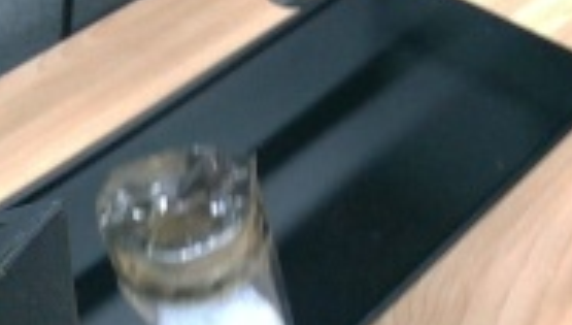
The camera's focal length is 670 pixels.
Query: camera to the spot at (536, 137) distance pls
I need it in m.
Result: 0.392 m
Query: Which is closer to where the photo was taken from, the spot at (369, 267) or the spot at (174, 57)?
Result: The spot at (369, 267)
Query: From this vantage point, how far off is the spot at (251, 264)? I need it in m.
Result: 0.214 m
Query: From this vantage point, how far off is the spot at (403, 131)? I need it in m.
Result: 0.400 m
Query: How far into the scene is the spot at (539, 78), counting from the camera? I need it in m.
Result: 0.427 m
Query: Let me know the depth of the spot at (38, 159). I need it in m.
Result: 0.418 m
